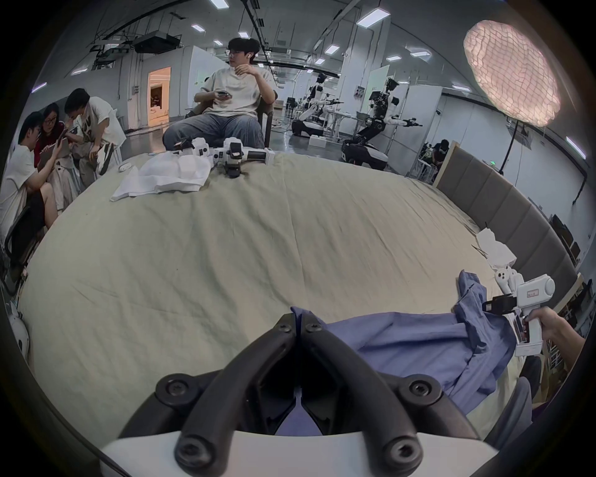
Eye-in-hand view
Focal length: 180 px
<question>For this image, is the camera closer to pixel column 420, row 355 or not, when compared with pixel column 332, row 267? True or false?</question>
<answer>true</answer>
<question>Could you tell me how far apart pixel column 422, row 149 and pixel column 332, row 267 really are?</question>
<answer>2.914 metres</answer>
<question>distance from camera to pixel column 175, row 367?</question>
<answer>0.138 metres</answer>
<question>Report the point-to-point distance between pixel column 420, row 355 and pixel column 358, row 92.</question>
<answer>6.098 metres</answer>
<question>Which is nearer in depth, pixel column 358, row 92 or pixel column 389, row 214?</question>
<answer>pixel column 389, row 214</answer>
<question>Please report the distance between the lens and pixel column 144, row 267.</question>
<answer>0.220 metres</answer>
